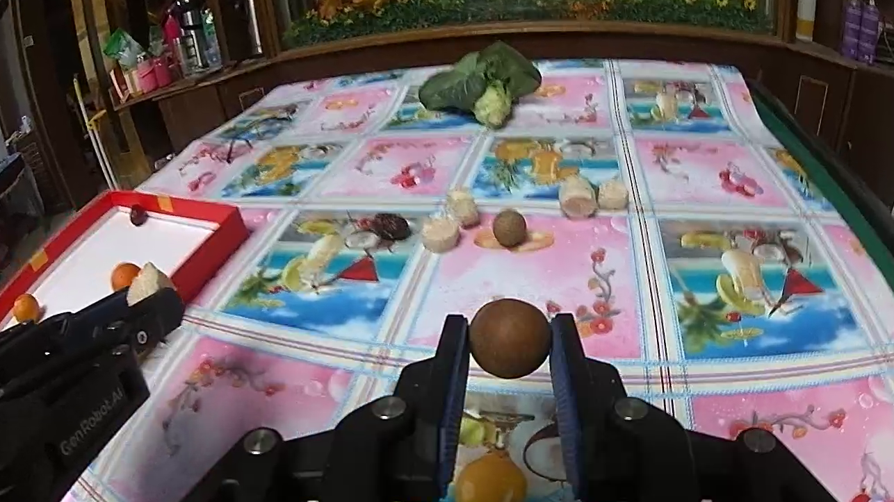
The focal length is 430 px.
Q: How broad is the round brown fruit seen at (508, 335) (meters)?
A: 0.020 m
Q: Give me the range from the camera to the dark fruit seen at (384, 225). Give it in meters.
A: 0.289 m
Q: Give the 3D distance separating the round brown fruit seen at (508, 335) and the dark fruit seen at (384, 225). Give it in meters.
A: 0.206 m
